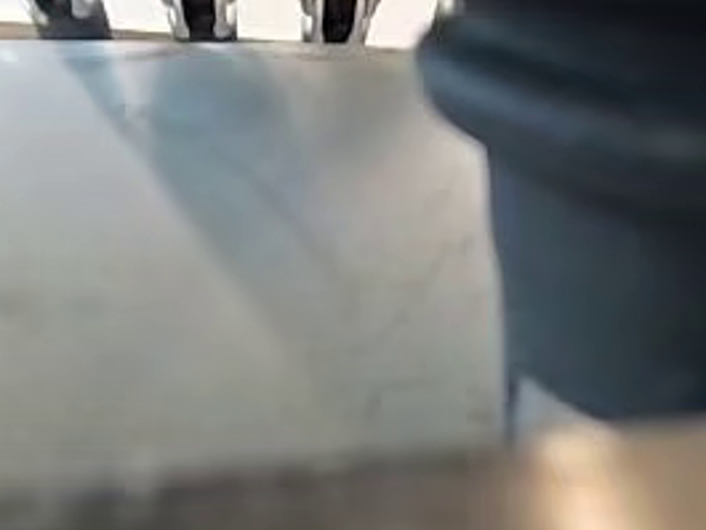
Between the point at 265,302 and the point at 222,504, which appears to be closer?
the point at 222,504

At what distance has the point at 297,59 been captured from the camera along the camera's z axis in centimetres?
9.6

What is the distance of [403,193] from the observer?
0.319ft

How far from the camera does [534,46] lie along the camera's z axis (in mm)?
61

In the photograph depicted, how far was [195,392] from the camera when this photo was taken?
87mm

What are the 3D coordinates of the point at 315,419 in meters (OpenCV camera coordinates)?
(-0.004, 0.016, 0.088)

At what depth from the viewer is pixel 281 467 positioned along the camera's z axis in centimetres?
8.5

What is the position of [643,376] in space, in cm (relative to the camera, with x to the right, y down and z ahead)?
(2.4, 0.9, 7.0)

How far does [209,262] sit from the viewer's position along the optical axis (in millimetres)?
89

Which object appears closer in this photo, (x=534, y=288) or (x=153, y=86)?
(x=534, y=288)

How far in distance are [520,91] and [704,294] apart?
0.021 metres

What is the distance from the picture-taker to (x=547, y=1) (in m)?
0.056

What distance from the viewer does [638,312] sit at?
6.6 centimetres

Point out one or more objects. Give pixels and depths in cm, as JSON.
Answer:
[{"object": "white cup", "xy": [150, 259], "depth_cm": 8.7}]

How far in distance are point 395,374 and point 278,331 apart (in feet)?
0.046

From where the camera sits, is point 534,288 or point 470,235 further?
point 470,235

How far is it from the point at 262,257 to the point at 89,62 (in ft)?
0.099

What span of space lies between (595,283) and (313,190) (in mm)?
38
